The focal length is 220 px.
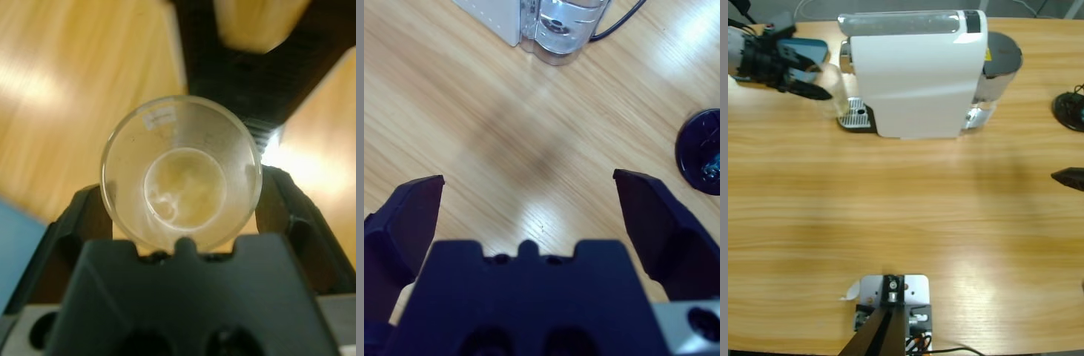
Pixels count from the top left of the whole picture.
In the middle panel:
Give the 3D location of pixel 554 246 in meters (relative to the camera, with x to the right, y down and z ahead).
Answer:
(0.015, 0.085, 0.271)

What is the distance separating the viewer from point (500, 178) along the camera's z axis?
26.8 cm

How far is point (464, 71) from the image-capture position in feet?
0.88

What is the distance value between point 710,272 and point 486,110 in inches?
10.21

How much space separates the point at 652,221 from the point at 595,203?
0.19 m

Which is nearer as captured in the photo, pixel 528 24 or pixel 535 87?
pixel 528 24

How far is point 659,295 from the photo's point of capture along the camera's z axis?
0.928 ft

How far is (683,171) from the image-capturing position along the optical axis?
0.952ft

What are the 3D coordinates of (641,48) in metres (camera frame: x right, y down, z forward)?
(0.126, -0.167, 0.297)

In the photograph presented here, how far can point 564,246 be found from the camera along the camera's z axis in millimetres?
273

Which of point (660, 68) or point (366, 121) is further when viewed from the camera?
point (660, 68)

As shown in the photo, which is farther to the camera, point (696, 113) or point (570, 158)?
point (696, 113)

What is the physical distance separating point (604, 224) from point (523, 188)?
111mm

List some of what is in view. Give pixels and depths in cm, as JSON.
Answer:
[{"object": "capsule stand", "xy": [719, 159], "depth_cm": 26.3}]

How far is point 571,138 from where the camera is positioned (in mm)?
281

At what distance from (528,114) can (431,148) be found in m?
0.12

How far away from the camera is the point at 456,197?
10.23 inches

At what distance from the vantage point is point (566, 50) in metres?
0.25
